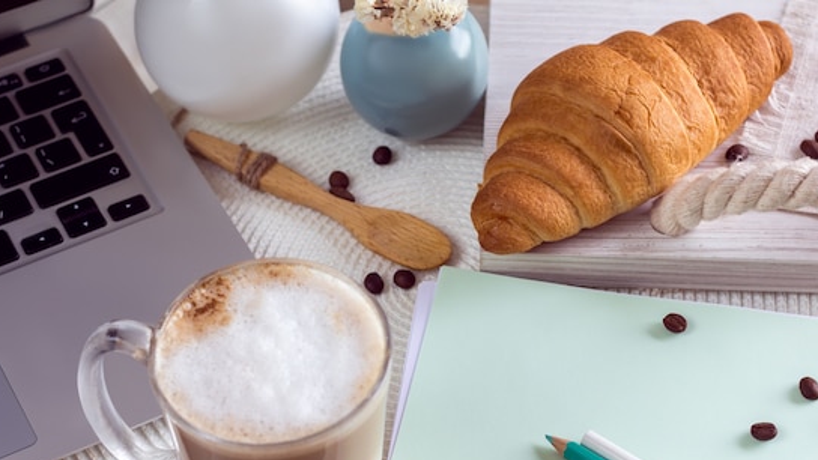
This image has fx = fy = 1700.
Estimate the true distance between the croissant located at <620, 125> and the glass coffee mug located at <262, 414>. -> Looks like 216mm.
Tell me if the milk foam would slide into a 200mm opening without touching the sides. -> Yes
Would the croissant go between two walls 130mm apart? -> Yes
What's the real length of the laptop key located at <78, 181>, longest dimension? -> Roughly 40mm.
